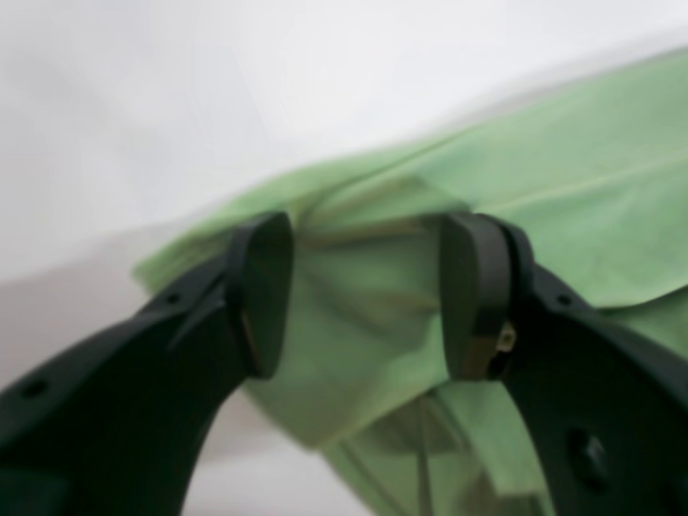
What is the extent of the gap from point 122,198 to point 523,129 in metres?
0.120

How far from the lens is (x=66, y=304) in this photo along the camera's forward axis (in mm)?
132

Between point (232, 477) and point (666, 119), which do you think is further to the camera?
point (232, 477)

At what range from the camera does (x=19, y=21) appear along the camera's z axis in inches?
4.27

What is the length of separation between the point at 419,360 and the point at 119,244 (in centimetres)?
9.9

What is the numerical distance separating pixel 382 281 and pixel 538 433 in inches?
2.19

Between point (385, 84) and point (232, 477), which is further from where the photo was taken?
point (232, 477)

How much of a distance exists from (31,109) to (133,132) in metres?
0.028

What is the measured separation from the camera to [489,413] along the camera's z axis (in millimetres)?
119

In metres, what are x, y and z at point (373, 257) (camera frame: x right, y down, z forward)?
(0.009, 0.000, 0.115)

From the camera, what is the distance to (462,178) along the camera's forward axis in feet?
0.361

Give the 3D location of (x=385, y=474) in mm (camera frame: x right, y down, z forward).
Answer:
(14, 73, 129)

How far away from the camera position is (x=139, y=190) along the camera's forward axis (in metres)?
0.120

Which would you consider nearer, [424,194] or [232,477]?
[424,194]

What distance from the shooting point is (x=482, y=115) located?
0.367 feet

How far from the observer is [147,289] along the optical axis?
5.12 inches

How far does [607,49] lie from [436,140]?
5.9 cm

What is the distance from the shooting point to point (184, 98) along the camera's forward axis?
11.3 cm

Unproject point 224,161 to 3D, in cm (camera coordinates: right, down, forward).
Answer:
(-3.4, -2.8, 11.7)

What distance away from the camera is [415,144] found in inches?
4.38
